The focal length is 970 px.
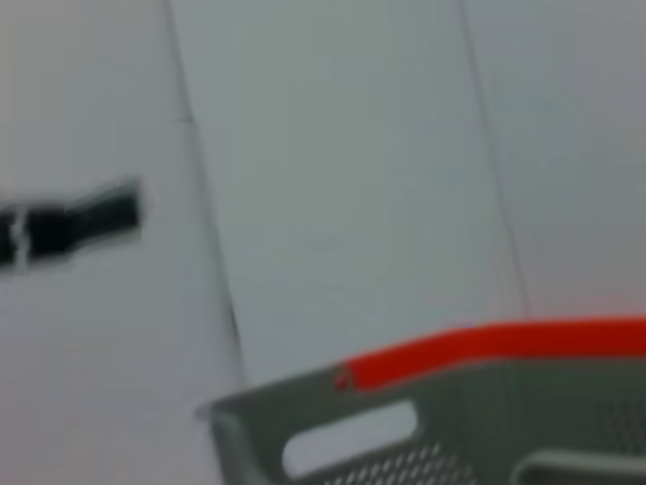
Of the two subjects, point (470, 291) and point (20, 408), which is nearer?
point (470, 291)

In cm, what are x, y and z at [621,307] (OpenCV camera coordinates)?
(19.3, 4.2, 64.6)

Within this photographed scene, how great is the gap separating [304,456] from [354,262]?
0.749ft

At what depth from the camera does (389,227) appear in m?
0.812

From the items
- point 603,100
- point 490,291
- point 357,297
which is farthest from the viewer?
point 357,297

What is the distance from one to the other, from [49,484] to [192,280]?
238 millimetres

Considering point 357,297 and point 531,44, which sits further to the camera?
point 357,297

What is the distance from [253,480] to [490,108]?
0.336 m

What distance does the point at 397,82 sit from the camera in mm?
776

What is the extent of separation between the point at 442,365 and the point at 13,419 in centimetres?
43.1

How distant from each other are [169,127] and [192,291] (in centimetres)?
17.1

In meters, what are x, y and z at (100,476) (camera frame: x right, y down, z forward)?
(-0.214, 0.225, 0.943)

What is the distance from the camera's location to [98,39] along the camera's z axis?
954 mm

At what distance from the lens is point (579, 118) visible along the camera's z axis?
647 millimetres

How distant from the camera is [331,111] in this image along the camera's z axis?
84.3 centimetres

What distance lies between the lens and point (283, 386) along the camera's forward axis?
24.73 inches

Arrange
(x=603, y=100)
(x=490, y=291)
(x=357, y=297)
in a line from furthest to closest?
1. (x=357, y=297)
2. (x=490, y=291)
3. (x=603, y=100)

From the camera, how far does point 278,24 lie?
2.878ft

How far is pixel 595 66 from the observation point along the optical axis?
63.0cm

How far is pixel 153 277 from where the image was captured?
97.8cm

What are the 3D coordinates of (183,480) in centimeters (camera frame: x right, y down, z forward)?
(-14.0, 24.0, 98.8)

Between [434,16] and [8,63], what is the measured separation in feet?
1.375

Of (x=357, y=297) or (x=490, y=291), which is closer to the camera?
(x=490, y=291)
